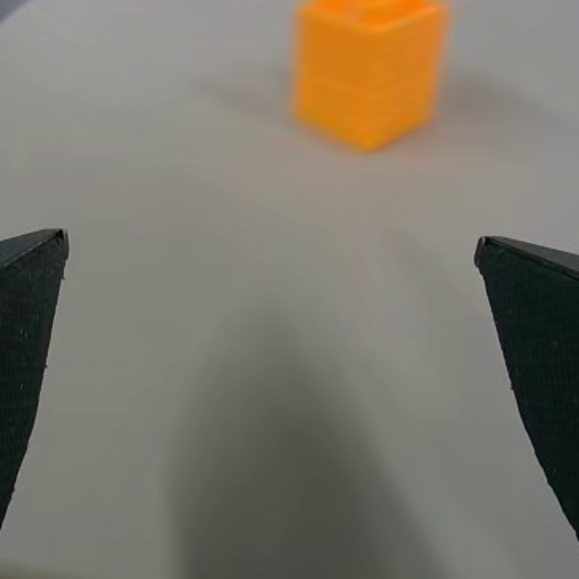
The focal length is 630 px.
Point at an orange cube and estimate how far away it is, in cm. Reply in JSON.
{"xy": [370, 63], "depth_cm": 18.5}
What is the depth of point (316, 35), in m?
0.199
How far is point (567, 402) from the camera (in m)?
0.077
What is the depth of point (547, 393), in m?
0.081
